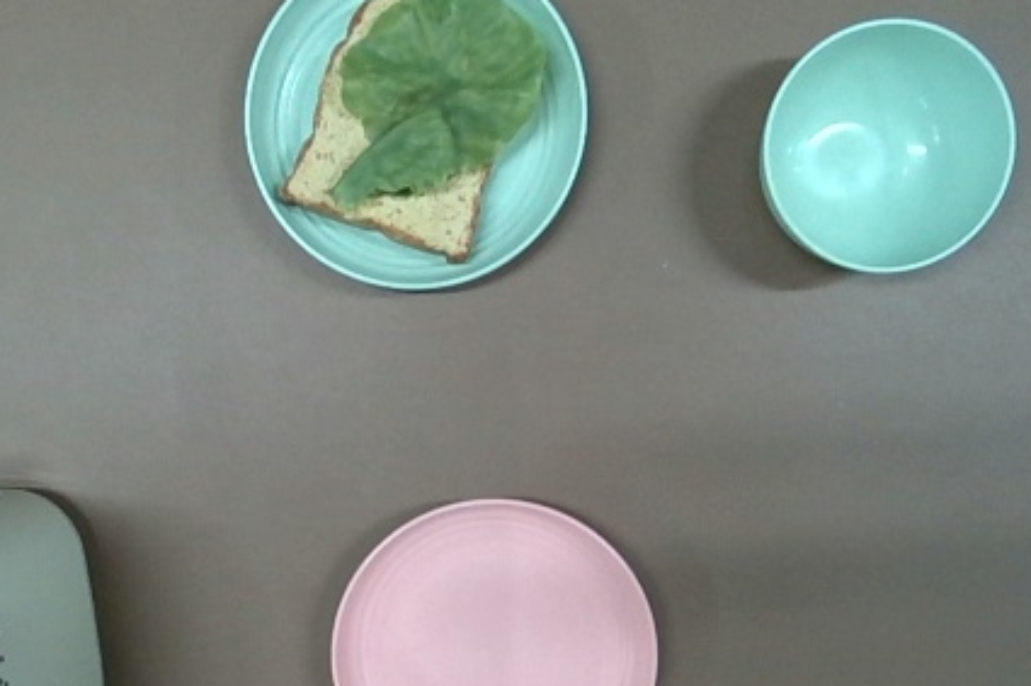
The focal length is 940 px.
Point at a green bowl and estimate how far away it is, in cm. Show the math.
Pixel: (889, 146)
Endpoints: (760, 146), (1017, 146)
Span in the image = 1017 - 760 = 257 px
True span ~ 13.5 cm
Distance from the camera = focal length * true span / span in the image = 940 * 13.5 / 257 = 49.4 cm
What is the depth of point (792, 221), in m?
0.52
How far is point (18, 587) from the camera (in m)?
0.49
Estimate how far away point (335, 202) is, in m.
0.54
